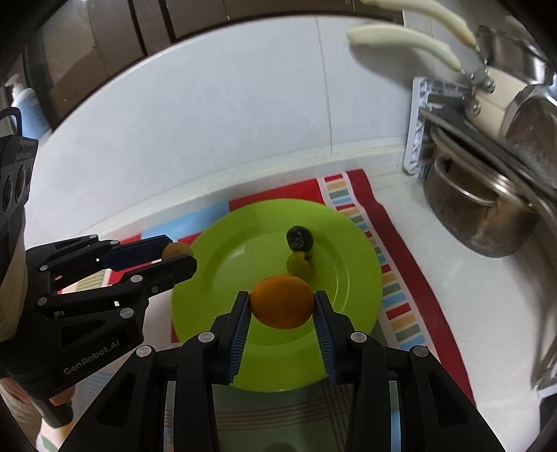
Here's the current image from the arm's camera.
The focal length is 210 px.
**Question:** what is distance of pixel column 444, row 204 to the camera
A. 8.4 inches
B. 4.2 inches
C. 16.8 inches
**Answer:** A. 8.4 inches

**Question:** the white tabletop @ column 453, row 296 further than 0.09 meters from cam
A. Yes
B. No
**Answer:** A. Yes

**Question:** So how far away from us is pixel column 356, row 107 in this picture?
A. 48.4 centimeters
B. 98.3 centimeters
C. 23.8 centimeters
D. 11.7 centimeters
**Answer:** C. 23.8 centimeters

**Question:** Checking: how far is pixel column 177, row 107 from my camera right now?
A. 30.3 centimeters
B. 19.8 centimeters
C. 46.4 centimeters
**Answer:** B. 19.8 centimeters

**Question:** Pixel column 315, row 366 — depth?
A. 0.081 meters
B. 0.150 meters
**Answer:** B. 0.150 meters

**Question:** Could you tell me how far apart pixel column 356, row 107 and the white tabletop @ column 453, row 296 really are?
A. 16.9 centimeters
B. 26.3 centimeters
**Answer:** B. 26.3 centimeters

